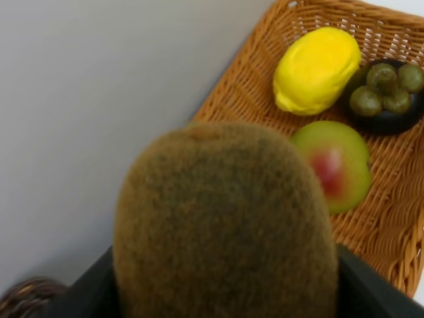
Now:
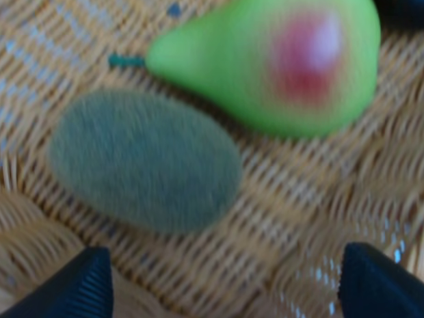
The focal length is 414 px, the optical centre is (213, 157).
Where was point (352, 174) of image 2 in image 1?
[376, 227]
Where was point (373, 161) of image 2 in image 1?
[385, 216]
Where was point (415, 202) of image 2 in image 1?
[403, 235]
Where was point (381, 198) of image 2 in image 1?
[389, 237]
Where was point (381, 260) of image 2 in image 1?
on the gripper
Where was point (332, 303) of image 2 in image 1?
on the gripper
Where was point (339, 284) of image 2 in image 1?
on the gripper
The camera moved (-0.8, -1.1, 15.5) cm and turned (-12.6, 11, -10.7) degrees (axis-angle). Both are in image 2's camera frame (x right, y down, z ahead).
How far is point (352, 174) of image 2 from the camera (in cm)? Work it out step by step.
In image 1: (376, 227)
Lens distortion: small
With the camera's turn undone = (376, 227) rotated by (12.6, -11, 10.7) degrees = (281, 154)
Shift in x = 281 - 352 = -71 px
Pixels from centre = 281 - 213 = 68 px
Depth = (focal length × move right - pixels from centre × move ahead) / shift = (414 × (-0.8) - 68 × 15.5) / (-71) = (-331.2 - 1054) / (-71) = -1385.2 / (-71) = 19.5 cm
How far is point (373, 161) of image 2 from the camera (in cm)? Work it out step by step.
In image 1: (385, 216)
Lens distortion: small
With the camera's turn undone = (385, 216) rotated by (12.6, -11, 10.7) degrees = (292, 146)
Shift in x = 292 - 373 = -81 px
Pixels from centre = 292 - 213 = 79 px
Depth = (focal length × move right - pixels from centre × move ahead) / shift = (414 × (-0.8) - 79 × 15.5) / (-81) = (-331.2 - 1224.5) / (-81) = -1555.7 / (-81) = 19.2 cm
